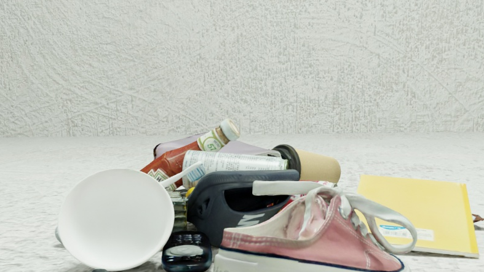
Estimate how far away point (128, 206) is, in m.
0.644
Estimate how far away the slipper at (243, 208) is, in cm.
70.3
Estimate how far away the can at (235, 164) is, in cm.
80.4
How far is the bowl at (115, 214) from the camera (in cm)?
60.7
